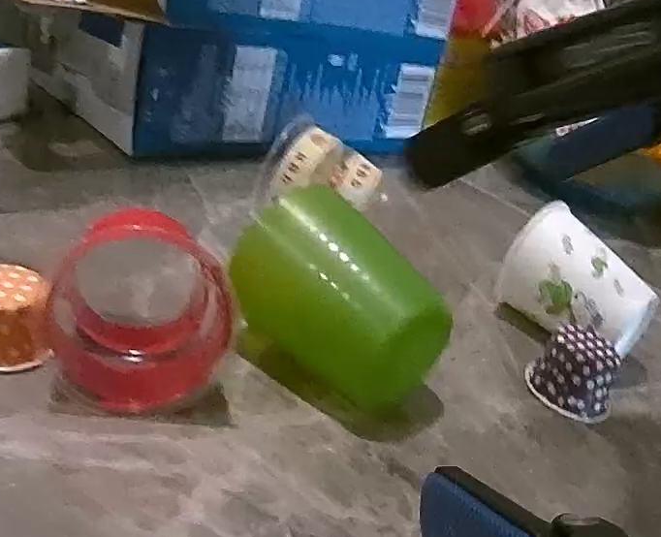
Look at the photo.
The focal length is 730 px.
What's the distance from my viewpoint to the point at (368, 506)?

0.247 metres.

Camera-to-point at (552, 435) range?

0.316 metres.

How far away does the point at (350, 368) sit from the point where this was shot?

0.280 metres.

